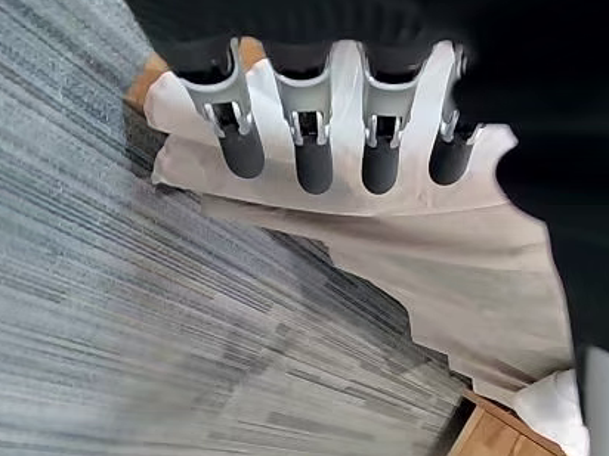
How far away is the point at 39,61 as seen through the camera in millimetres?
525

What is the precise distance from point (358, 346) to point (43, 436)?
568 mm

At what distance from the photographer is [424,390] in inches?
46.20

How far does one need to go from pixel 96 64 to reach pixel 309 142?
0.473 meters

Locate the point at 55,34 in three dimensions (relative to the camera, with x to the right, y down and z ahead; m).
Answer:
(-0.256, -0.199, 0.525)

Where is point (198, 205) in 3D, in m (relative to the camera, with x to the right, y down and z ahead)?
(-0.146, -0.029, 0.669)

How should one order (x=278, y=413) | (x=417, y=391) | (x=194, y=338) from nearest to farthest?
(x=194, y=338)
(x=278, y=413)
(x=417, y=391)

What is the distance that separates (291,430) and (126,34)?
2.489 ft

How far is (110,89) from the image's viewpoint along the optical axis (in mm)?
568

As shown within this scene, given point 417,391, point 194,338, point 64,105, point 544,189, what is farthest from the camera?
point 417,391

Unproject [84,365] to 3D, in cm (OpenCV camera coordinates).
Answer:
(-30.1, 19.1, 65.3)

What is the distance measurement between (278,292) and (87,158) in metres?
0.361

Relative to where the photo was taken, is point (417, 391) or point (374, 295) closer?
point (374, 295)

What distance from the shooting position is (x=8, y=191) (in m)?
0.544

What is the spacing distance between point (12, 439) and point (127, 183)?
14.82 inches

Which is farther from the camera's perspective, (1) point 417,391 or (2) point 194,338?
(1) point 417,391

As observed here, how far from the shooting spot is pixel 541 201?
6.2 cm

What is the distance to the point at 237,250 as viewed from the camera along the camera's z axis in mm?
725

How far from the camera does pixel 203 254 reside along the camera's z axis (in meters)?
0.697

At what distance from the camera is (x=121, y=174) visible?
1.980 feet

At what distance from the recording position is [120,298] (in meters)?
0.650

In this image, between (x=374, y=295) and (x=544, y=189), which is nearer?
(x=544, y=189)

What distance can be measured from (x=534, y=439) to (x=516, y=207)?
1.389m
